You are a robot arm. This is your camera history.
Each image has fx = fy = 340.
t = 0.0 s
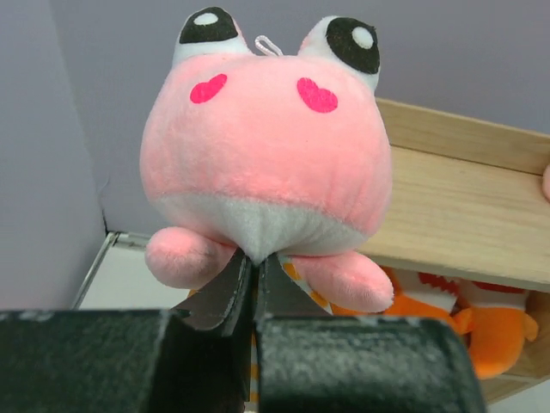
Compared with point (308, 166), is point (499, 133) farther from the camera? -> yes
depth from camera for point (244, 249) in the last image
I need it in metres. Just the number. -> 0.121
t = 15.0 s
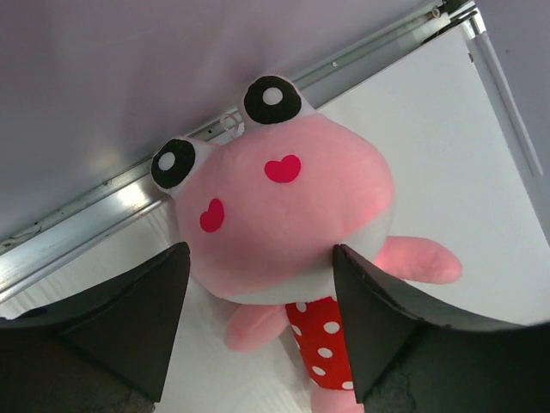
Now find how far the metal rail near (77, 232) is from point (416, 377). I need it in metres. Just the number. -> 0.191
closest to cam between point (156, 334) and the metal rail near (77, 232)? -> point (156, 334)
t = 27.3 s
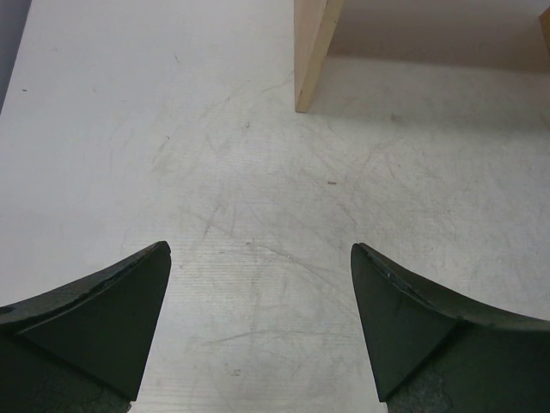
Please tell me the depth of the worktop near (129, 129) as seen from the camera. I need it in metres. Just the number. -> 0.398
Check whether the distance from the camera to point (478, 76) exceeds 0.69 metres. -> no
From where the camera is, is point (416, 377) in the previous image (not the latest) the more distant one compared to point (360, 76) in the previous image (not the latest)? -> no
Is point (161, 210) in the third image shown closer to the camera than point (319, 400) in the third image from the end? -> no
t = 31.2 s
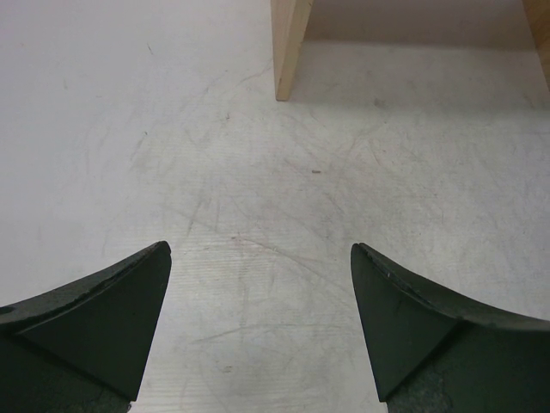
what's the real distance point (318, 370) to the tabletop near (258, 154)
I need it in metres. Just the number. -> 0.241
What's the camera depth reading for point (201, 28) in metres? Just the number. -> 0.433
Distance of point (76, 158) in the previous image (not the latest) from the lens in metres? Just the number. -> 0.382
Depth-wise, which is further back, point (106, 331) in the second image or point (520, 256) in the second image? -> point (520, 256) in the second image
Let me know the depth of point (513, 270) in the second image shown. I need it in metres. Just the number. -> 0.338
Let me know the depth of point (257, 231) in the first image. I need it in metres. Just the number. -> 0.114
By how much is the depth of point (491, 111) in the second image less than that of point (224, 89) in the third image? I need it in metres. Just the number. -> 0.094
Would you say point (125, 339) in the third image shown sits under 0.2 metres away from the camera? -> yes
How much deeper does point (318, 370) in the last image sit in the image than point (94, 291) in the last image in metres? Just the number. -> 0.248
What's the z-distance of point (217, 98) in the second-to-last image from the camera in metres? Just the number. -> 0.422
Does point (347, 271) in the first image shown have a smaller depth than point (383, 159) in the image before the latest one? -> yes
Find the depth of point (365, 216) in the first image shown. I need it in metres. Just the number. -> 0.126
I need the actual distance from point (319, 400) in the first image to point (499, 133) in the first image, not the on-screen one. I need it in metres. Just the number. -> 0.496
